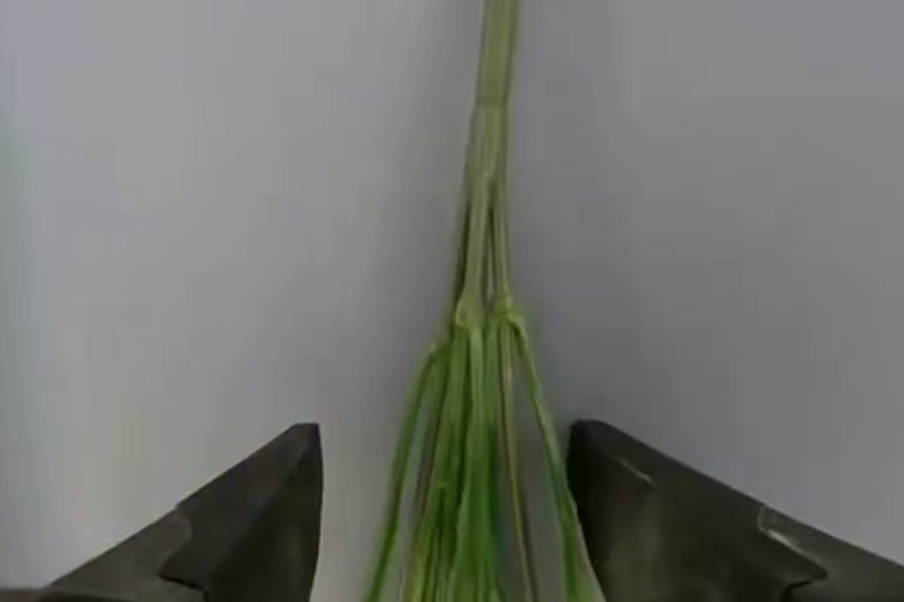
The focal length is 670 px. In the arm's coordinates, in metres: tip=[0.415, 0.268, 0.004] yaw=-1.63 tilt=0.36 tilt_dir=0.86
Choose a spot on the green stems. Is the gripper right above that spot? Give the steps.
Green stems: pixel (473, 481)
Spot straight below the gripper: (448, 457)
Offset right in the picture ≈ 0.004 m
Offset up in the picture ≈ -0.003 m
Picture right, in the arm's axes = (cos(yaw), sin(yaw)) = (cos(-1.63), sin(-1.63)) = (-0.059, -0.998)
Picture up, in the arm's axes = (-sin(yaw), cos(yaw)) = (0.998, -0.059)
Move = offset right · picture right + offset up · picture up = 0.004 · (-0.059, -0.998) + (-0.003) · (0.998, -0.059) = (-0.003, -0.004) m
Target = tip + move = (0.415, 0.268) + (-0.003, -0.004) = (0.412, 0.264) m
Distance to move = √((-0.003)² + (-0.004)²) = 0.005 m
Lined up (within 0.02 m)? 0.005 < 0.02, so yes
